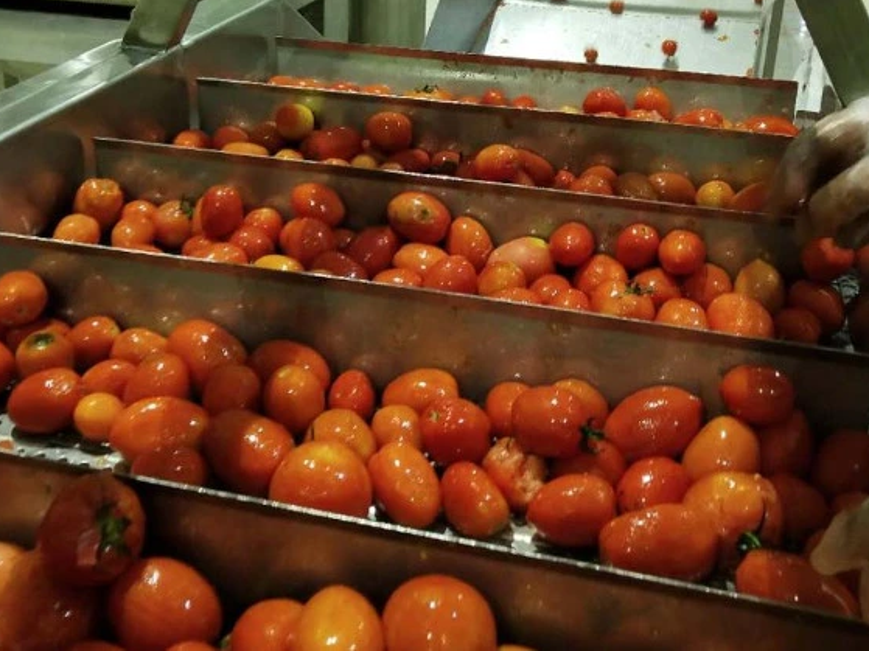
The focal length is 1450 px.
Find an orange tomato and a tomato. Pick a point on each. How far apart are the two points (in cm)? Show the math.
Orange tomato: pixel (324, 479), depth: about 78.4 cm
Tomato: pixel (792, 583), depth: about 72.0 cm
Difference in the image plane: about 23.9 cm
Depth difference = 78.4 - 72.0 = 6.4 cm
Total distance = sqrt(difference in the image plane^2 + depth difference^2) = sqrt(23.9^2 + 6.4^2) = 24.7 cm
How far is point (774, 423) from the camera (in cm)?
84.0
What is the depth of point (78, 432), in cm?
88.1
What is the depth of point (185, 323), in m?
0.930
